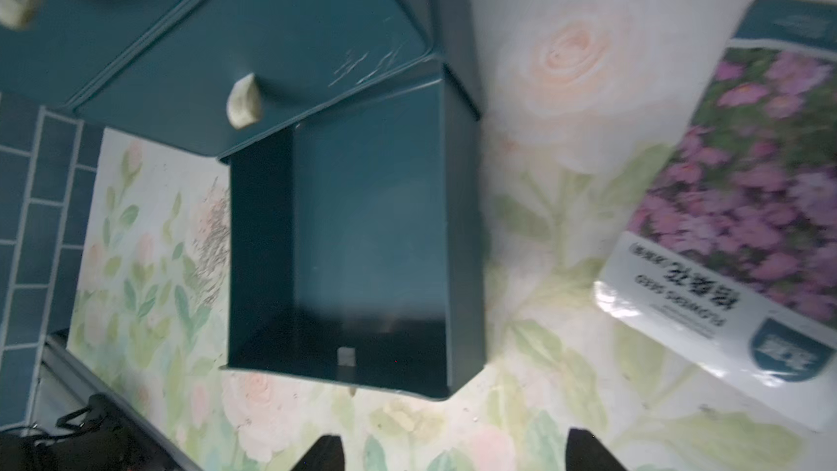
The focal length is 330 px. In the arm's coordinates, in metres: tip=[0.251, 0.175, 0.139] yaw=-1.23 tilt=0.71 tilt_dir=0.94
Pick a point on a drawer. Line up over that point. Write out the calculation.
Drawer: at (308, 22)
Going straight down, the gripper lands at: (536, 364)
Error right in the image: about -0.066 m
Error up in the image: about 0.146 m
Image right, in the arm's axes = (cos(yaw), sin(yaw)) = (cos(-1.23), sin(-1.23)) = (0.334, -0.942)
Image up, in the arm's axes = (-sin(yaw), cos(yaw)) = (0.942, 0.334)
Move = error right * image right + error up * image up = -0.066 * (0.334, -0.942) + 0.146 * (0.942, 0.334) = (0.115, 0.111) m
Target = tip + move = (0.251, 0.175) + (0.115, 0.111) = (0.366, 0.286) m
Length of the move = sqrt(0.115^2 + 0.111^2) = 0.160 m
Already lined up (within 0.02 m)? 0.160 >= 0.02, so no
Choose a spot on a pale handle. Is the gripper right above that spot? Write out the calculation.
Pale handle: at (243, 106)
Going straight down, the gripper lands at: (536, 364)
Error right in the image: about -0.114 m
Error up in the image: about 0.125 m
Image right, in the arm's axes = (cos(yaw), sin(yaw)) = (cos(-1.23), sin(-1.23)) = (0.334, -0.942)
Image up, in the arm's axes = (-sin(yaw), cos(yaw)) = (0.942, 0.334)
Move = error right * image right + error up * image up = -0.114 * (0.334, -0.942) + 0.125 * (0.942, 0.334) = (0.080, 0.149) m
Target = tip + move = (0.251, 0.175) + (0.080, 0.149) = (0.331, 0.324) m
Length of the move = sqrt(0.080^2 + 0.149^2) = 0.169 m
Lined up (within 0.02 m)? 0.169 >= 0.02, so no
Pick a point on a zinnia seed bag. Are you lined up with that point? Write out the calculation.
Zinnia seed bag: at (756, 269)
Going straight down, the gripper lands at: (536, 364)
Error right in the image: about 0.109 m
Error up in the image: about 0.053 m
Image right, in the arm's axes = (cos(yaw), sin(yaw)) = (cos(-1.23), sin(-1.23)) = (0.334, -0.942)
Image up, in the arm's axes = (-sin(yaw), cos(yaw)) = (0.942, 0.334)
Move = error right * image right + error up * image up = 0.109 * (0.334, -0.942) + 0.053 * (0.942, 0.334) = (0.086, -0.085) m
Target = tip + move = (0.251, 0.175) + (0.086, -0.085) = (0.337, 0.090) m
Length of the move = sqrt(0.086^2 + (-0.085)^2) = 0.121 m
Lined up (within 0.02 m)? 0.121 >= 0.02, so no
